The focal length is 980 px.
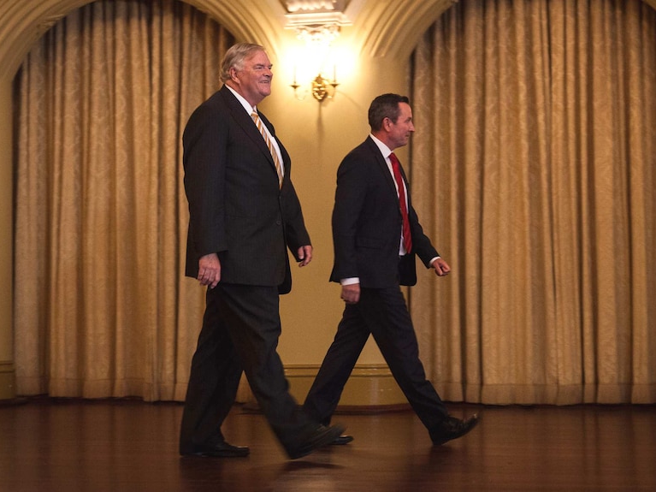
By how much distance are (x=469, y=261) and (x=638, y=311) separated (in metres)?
1.04

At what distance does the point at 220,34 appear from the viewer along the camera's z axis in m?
6.51

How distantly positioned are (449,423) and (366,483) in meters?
0.94

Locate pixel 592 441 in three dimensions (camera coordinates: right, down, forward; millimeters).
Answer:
(1173, 870, 4344)

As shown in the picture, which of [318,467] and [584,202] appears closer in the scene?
[318,467]

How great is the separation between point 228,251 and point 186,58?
3236 mm

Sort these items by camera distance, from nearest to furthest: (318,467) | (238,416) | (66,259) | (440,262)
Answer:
(318,467) < (440,262) < (238,416) < (66,259)

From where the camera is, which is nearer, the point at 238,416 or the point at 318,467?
the point at 318,467

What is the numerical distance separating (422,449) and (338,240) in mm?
957

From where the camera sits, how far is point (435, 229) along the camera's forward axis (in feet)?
20.4

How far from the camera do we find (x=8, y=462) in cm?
387

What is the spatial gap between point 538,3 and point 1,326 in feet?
13.4

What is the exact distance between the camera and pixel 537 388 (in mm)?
5964

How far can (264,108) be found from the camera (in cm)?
622

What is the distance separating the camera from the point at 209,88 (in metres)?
6.57

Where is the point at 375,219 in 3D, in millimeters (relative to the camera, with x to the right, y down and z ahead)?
(206, -116, 4303)

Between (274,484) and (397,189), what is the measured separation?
1.59 m

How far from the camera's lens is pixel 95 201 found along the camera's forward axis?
263 inches

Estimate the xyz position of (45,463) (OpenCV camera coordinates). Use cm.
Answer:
(-110, 85, 383)

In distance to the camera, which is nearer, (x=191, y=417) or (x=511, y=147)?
(x=191, y=417)

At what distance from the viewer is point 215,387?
390cm

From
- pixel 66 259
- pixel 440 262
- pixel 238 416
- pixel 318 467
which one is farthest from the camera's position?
pixel 66 259

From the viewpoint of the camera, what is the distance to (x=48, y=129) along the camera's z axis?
688cm
